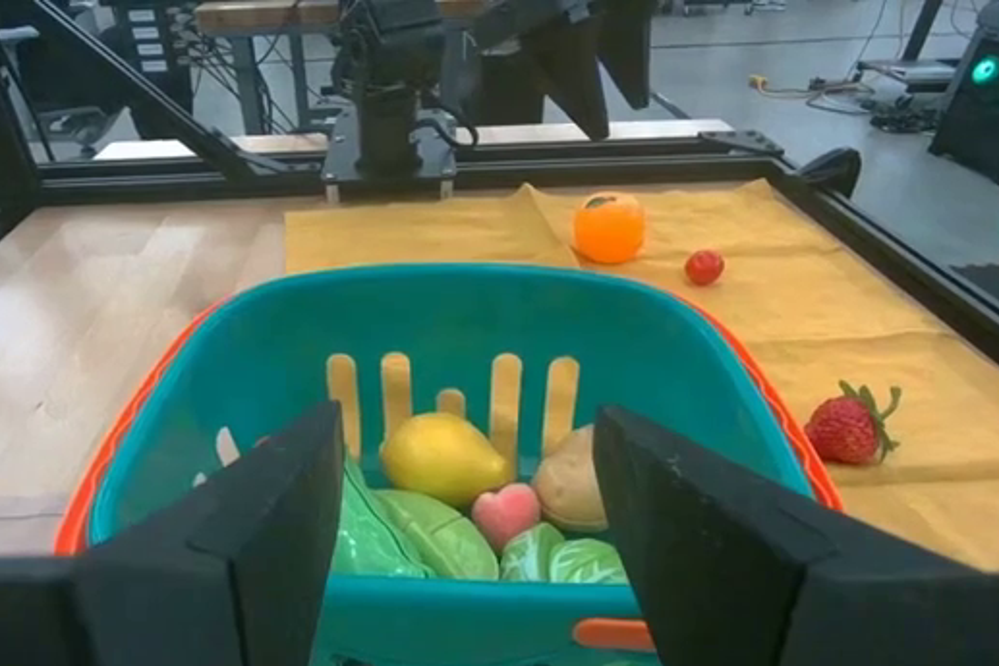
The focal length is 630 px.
Q1. How much up or down, in tool terms, separates the jaws' aim from the teal basket at (445, 634) in centimetres?
A1. Estimate: 6.6cm down.

Q2. In the wrist view, how should the gripper be shifted to sit in line with the green pea pod at (373, 551) in centimetres?
A2. Roughly 2.2cm to the left and 8.0cm down.

Q3. If we only count the gripper's forward direction, how far is the teal basket at (445, 634) from the fingertips in centimetres?
A3. Close to 2.4cm.

Q4. can u tell if the small red tomato at (704, 267) is left or right of gripper
A4. Right, I think.

Q5. How far am I from the strawberry at (845, 427), measured at the fingertips in centimetres?
A5. About 28.3cm straight-line.

Q6. fingertips to the lemon at (445, 464) under 40cm?
A6. yes

